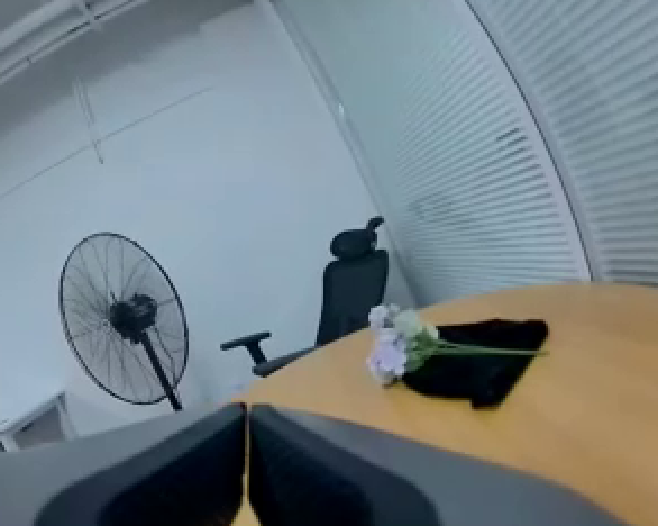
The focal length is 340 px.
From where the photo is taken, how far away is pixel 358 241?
1515 mm

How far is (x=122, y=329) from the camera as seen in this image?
4.165 ft

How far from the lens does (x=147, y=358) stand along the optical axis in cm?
134.9

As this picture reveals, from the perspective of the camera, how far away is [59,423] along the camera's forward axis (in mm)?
1615

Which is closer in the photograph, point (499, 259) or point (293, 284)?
point (499, 259)

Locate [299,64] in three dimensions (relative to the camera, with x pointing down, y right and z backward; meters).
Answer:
(-1.194, -0.137, -1.825)

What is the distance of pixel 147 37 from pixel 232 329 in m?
1.990

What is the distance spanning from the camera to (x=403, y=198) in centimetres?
146.7

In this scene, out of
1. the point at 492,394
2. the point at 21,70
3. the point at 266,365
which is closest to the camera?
the point at 492,394

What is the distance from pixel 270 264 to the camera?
6.115ft

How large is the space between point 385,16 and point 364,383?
1.048 meters

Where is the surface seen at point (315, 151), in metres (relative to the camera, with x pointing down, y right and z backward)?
(-0.638, -0.065, -1.876)

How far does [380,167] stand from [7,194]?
233.0 cm

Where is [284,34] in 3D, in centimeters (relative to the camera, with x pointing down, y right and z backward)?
(-135.5, -21.8, -173.4)

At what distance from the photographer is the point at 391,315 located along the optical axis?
0.633m

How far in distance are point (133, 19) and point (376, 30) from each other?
183.9 centimetres

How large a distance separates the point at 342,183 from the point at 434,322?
1.209 metres

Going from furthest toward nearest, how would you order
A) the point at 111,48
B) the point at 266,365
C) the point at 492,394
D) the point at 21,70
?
the point at 111,48
the point at 21,70
the point at 266,365
the point at 492,394

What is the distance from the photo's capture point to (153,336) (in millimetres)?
1349

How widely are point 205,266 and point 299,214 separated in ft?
2.014

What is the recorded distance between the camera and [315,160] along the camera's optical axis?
1876mm

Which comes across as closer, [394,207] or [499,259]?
[499,259]
